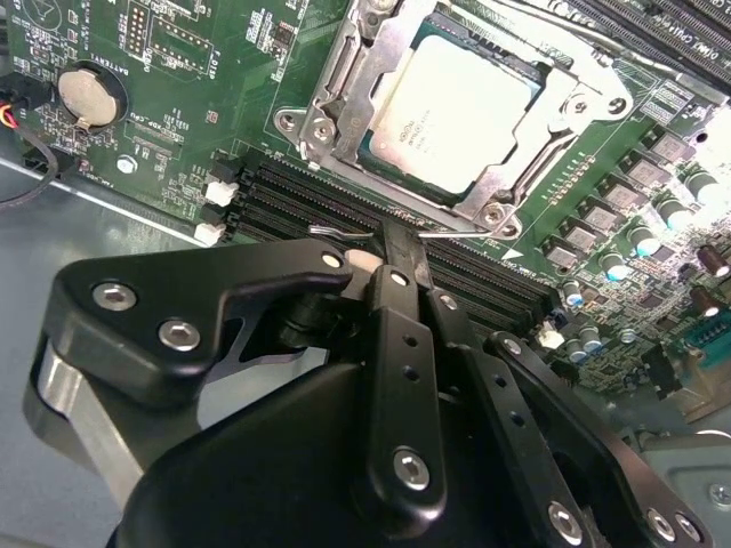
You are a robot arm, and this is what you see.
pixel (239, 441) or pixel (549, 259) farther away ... pixel (549, 259)
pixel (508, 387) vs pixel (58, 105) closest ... pixel (508, 387)
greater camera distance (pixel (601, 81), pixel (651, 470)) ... pixel (601, 81)
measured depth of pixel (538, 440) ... 3.2 in
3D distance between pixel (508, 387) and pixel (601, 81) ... 4.2 in
